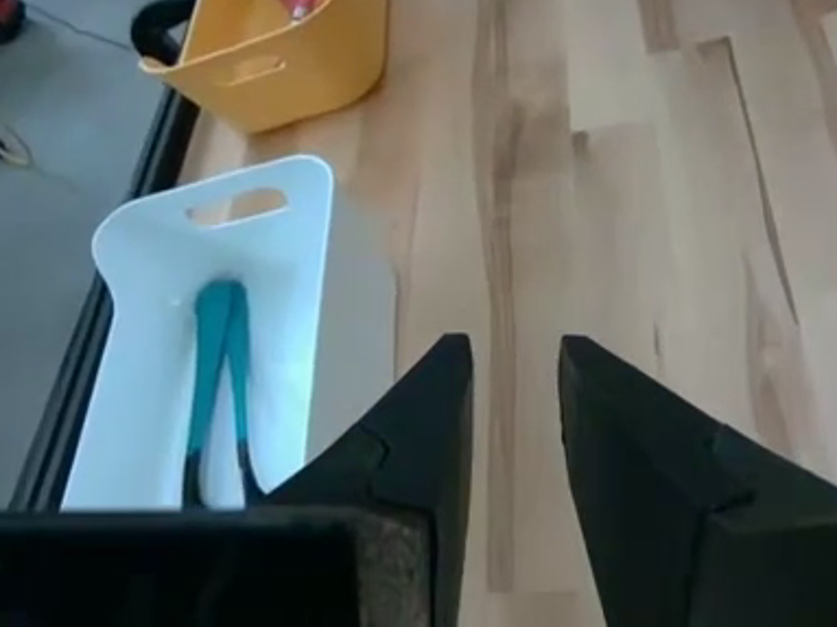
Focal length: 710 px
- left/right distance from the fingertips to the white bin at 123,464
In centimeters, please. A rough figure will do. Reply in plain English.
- It's 17 cm to the left.
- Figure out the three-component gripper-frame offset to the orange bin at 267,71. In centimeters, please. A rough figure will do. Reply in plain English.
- About 12 cm to the left, 1 cm up and 33 cm forward.
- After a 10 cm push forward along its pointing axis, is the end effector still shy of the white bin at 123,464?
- Yes
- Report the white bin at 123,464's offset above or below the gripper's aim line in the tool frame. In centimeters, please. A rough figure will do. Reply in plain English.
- The up/down offset of the white bin at 123,464 from the tool axis, in the gripper's own frame, is 16 cm down.
